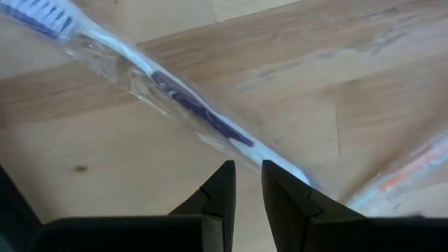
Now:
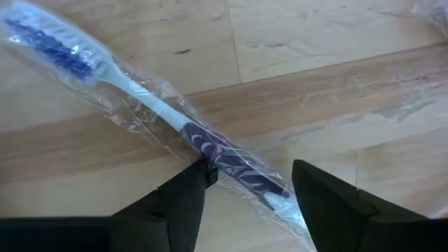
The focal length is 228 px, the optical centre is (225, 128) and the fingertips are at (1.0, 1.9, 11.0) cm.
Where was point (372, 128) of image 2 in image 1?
[347, 62]
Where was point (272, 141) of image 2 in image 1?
[251, 78]
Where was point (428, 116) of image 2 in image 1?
[403, 48]
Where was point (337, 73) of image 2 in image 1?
[306, 9]
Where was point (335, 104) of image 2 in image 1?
[308, 40]
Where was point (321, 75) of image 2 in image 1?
[292, 11]
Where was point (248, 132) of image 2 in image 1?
[228, 70]
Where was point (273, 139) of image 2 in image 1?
[251, 76]
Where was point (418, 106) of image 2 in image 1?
[391, 38]
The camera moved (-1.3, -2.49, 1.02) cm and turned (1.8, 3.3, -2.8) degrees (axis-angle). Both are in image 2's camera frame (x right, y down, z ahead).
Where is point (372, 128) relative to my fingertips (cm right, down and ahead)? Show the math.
In image 1: (347, 62)
Lens distortion: small
Corrected for the turn = (347, 62) rotated by (-1.8, -3.3, 2.8) degrees = (332, 77)
Disparity in y = 77 - 128 = -51 px
Pixels from centre = 77 - 128 = -51 px
Depth = (focal length · move down - pixels from centre · move ahead) / disparity = (228 · (-2.49) - (-51) · 1.02) / (-51) = (-567.72 - (-52.02)) / (-51) = -515.7 / (-51) = 10.1 cm
Right of the camera = (x - centre x) · depth / focal length = (372 - 225) · 10.1 / 228 = 6.5 cm
Down from the camera = (y - centre y) · depth / focal length = (128 - 128) · 10.1 / 228 = 0.0 cm
Offset = (right, down, depth) - fingertips = (6.5, 0.0, 10.1) - (1.0, 1.9, 11.0) = (5.5, -1.9, -0.9) cm
If I closed now, would that point be between the fingertips? no
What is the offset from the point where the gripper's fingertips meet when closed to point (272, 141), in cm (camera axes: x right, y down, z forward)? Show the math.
In image 1: (251, 78)
Lens distortion: small
Corrected for the turn = (251, 78) rotated by (-1.8, -3.3, 2.8) degrees = (240, 87)
Disparity in y = 87 - 141 = -54 px
Pixels from centre = 87 - 128 = -41 px
Depth = (focal length · move down - pixels from centre · move ahead) / disparity = (228 · (-2.49) - (-41) · 1.02) / (-54) = (-567.72 - (-41.82)) / (-54) = -525.9 / (-54) = 9.7 cm
Right of the camera = (x - centre x) · depth / focal length = (272 - 225) · 9.7 / 228 = 2.0 cm
Down from the camera = (y - centre y) · depth / focal length = (141 - 128) · 9.7 / 228 = 0.6 cm
Offset = (right, down, depth) - fingertips = (2.0, 0.6, 9.7) - (1.0, 1.9, 11.0) = (1.0, -1.3, -1.3) cm
If I closed now, would that point be between the fingertips? maybe
